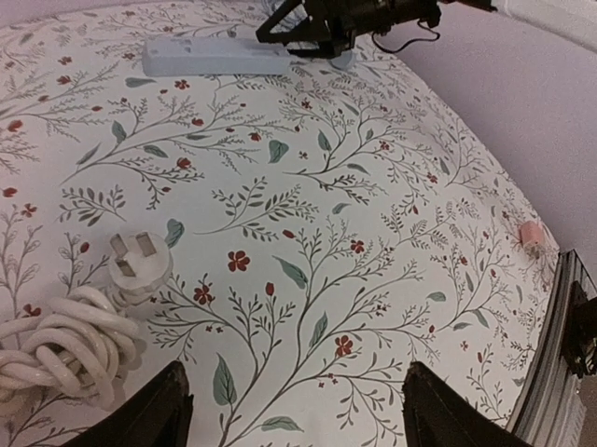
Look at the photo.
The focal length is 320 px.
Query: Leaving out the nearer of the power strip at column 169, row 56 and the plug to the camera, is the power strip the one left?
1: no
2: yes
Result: 2
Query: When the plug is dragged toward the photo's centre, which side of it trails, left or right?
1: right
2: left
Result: 2
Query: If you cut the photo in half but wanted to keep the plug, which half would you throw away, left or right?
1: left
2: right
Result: 2
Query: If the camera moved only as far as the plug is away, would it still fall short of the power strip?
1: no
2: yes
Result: 2
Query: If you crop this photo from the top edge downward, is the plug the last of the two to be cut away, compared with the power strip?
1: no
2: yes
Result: 2
